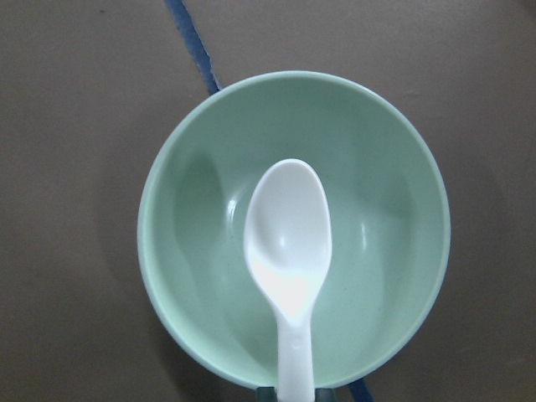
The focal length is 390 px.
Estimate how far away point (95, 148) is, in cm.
20.7
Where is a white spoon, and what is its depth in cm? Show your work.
Location: (289, 243)
Edges: (254, 280), (324, 280)
Size in the image = 324 - 254 = 70 px
Actual size ≈ 3.1 cm
Distance = focal length * actual size / size in the image = 390 * 3.1 / 70 = 17.3 cm
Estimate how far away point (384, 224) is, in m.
0.206
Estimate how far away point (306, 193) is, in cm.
18.3
